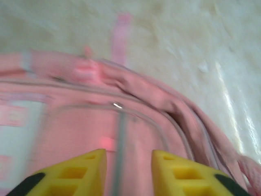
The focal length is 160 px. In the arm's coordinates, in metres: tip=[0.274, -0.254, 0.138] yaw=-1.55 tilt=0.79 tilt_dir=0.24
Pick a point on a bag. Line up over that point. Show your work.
Bag: at (81, 134)
Going straight down, the gripper lands at: (149, 154)
Error right in the image ≈ -0.073 m
Error up in the image ≈ 0.022 m
Image right, in the arm's axes = (cos(yaw), sin(yaw)) = (cos(-1.55), sin(-1.55)) = (0.021, -1.000)
Image up, in the arm's axes = (-sin(yaw), cos(yaw)) = (1.000, 0.021)
Move = error right × image right + error up × image up = -0.073 × (0.021, -1.000) + 0.022 × (1.000, 0.021) = (0.020, 0.073) m
New position = tip + move = (0.274, -0.254) + (0.020, 0.073) = (0.294, -0.181) m
Distance to move = √(0.020² + 0.073²) = 0.076 m
Lined up before the move (within 0.02 m)? 0.076 ≥ 0.02, so no
